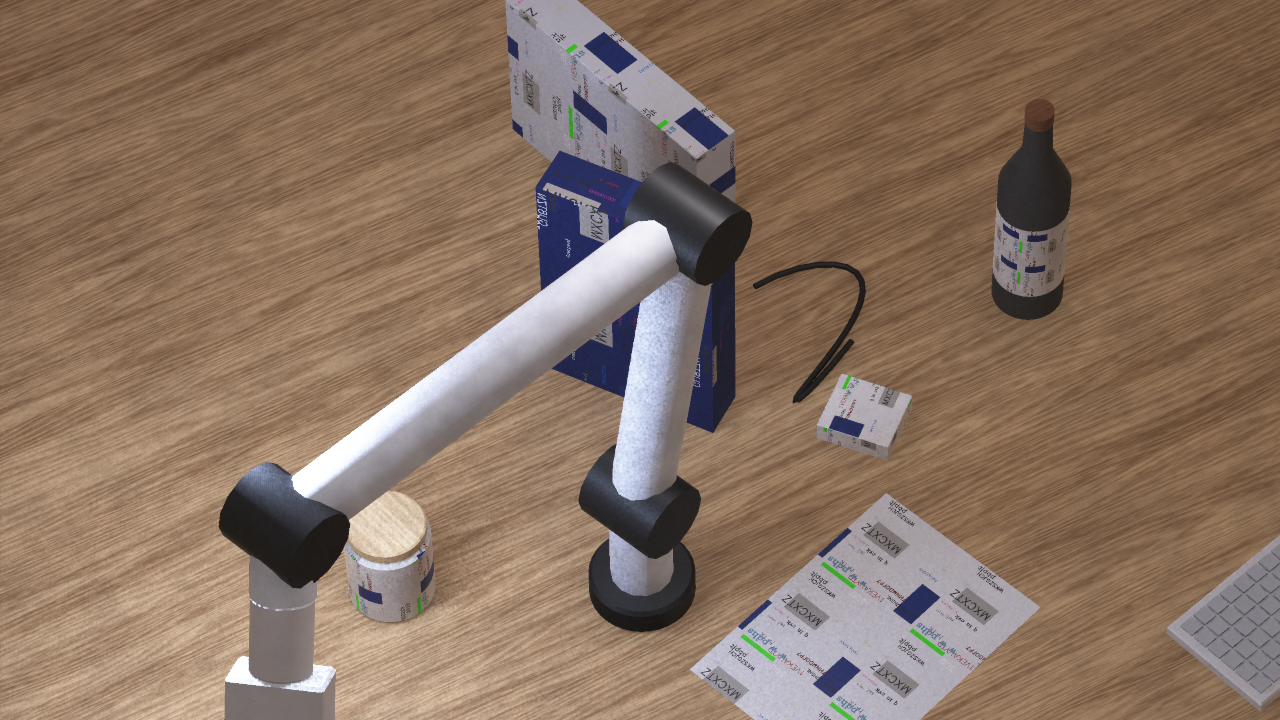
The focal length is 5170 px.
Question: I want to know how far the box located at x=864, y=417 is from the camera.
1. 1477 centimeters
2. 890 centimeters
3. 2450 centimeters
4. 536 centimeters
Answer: 4. 536 centimeters

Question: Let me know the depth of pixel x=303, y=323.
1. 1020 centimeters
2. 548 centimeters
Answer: 2. 548 centimeters

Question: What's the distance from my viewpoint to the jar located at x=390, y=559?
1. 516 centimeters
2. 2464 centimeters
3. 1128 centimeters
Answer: 1. 516 centimeters

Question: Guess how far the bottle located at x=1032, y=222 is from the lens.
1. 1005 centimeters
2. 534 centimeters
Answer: 2. 534 centimeters

